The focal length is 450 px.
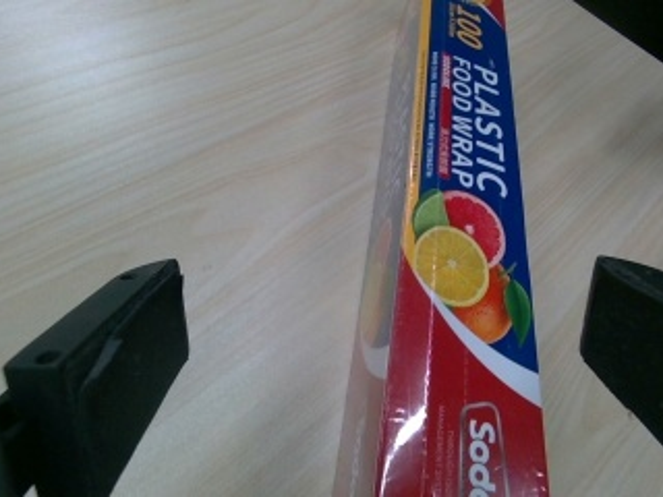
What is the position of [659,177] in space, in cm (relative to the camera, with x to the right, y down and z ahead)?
(21.9, -4.8, 29.4)

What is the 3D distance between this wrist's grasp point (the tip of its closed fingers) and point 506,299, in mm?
66

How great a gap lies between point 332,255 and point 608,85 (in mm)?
276

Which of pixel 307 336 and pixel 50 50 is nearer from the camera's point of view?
pixel 307 336

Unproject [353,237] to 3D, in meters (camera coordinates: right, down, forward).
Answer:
(0.011, -0.006, 0.221)

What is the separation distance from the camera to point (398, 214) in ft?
0.568

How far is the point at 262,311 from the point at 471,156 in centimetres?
11.0

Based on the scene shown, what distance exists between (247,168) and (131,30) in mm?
120

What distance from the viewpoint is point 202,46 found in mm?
269

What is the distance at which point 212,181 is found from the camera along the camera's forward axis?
221 mm

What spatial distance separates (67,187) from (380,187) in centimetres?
14.5

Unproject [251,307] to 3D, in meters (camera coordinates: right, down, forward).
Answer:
(-0.034, 0.025, 0.192)

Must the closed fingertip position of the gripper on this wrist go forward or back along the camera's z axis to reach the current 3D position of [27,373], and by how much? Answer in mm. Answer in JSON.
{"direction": "back", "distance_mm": 54}

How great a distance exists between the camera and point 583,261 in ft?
0.793

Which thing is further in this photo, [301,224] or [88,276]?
[301,224]

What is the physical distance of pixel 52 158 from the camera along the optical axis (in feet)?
0.690

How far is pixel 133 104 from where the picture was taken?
0.775ft

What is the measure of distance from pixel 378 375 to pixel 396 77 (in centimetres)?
19.0

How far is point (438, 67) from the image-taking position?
0.211 metres

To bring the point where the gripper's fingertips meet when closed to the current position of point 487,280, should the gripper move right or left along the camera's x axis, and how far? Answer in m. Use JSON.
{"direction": "right", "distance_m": 0.043}

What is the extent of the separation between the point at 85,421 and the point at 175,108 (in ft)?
0.686

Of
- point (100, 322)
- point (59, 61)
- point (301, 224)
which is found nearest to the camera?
point (100, 322)

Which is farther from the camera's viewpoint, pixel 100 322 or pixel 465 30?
pixel 465 30

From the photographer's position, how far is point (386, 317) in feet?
0.500

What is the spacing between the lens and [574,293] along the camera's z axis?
9.05 inches

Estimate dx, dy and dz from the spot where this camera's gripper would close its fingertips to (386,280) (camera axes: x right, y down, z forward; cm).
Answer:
(0.9, 0.4, 5.3)

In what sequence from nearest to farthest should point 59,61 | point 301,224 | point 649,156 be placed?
point 301,224 < point 59,61 < point 649,156
